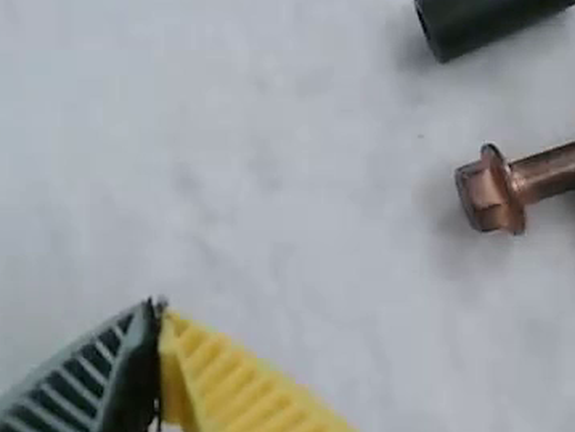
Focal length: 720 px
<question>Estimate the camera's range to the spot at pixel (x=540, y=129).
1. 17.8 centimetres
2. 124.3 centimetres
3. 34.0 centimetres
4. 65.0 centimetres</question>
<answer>1. 17.8 centimetres</answer>
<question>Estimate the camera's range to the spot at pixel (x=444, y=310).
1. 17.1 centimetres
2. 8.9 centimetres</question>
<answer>1. 17.1 centimetres</answer>
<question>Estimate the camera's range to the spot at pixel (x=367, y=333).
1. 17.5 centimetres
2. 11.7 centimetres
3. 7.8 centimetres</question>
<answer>1. 17.5 centimetres</answer>
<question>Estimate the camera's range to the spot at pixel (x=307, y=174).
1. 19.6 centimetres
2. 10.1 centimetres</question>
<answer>1. 19.6 centimetres</answer>
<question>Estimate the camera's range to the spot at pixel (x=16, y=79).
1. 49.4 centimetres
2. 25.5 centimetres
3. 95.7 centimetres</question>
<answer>2. 25.5 centimetres</answer>
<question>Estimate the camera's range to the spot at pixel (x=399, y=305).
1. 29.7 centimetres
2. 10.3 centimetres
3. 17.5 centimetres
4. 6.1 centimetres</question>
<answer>3. 17.5 centimetres</answer>
